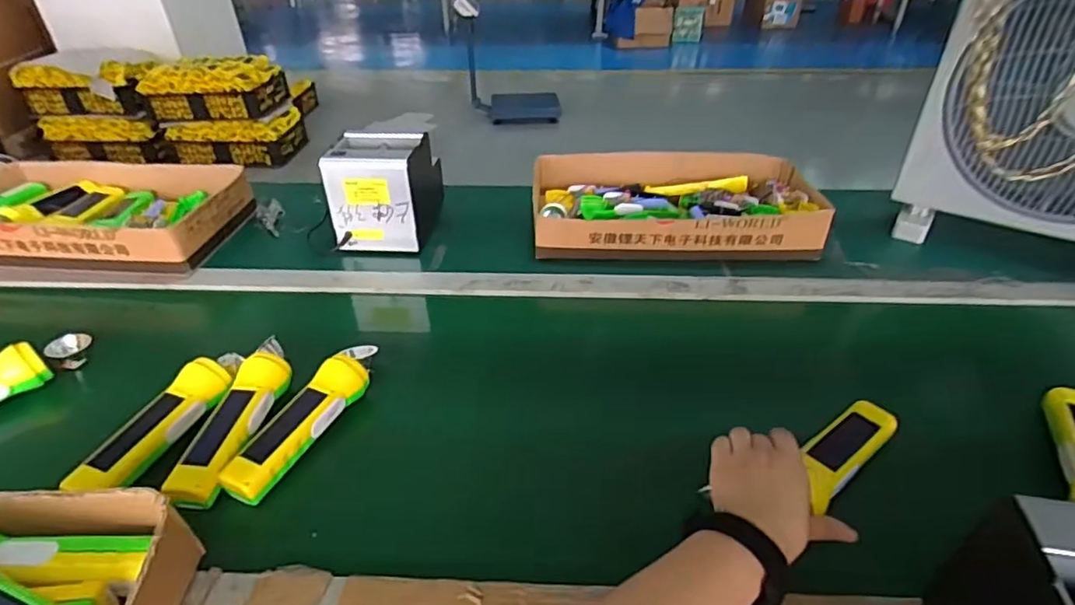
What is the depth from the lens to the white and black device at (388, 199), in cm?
89.5
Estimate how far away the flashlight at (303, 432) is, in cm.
60.1
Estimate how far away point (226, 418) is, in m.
0.58
